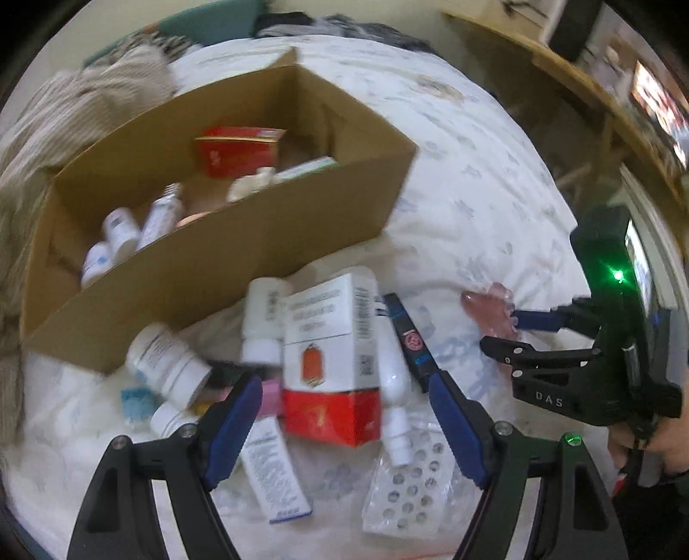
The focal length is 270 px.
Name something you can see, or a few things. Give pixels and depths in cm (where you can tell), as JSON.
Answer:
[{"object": "red carton", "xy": [235, 151], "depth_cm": 20.1}, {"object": "cardboard box", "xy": [207, 267], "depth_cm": 13.5}, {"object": "white pill bottle", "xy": [168, 366], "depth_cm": 12.4}, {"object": "clear perforated sheet", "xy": [409, 487]}]

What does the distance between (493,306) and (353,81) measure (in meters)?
0.449

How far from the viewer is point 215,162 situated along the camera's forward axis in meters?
0.215

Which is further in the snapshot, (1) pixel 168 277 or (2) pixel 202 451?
(1) pixel 168 277

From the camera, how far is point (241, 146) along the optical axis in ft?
0.642

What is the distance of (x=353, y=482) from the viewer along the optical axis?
144 mm

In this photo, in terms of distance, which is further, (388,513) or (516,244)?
(516,244)

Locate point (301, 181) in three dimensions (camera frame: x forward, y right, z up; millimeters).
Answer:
(119, -22, 60)

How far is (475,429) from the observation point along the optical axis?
0.070 meters

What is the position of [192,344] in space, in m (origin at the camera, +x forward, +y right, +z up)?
(0.170, -0.112, -0.031)

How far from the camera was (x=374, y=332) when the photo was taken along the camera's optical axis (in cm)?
14.0

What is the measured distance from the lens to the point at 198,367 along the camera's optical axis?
0.453ft

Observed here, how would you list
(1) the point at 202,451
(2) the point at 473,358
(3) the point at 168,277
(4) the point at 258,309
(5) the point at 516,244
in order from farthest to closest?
1. (5) the point at 516,244
2. (2) the point at 473,358
3. (4) the point at 258,309
4. (3) the point at 168,277
5. (1) the point at 202,451

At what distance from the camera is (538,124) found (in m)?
0.802

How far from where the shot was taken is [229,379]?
0.159m

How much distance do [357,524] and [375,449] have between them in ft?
0.188

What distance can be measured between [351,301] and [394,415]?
70 millimetres

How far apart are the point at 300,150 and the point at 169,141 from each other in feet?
0.484
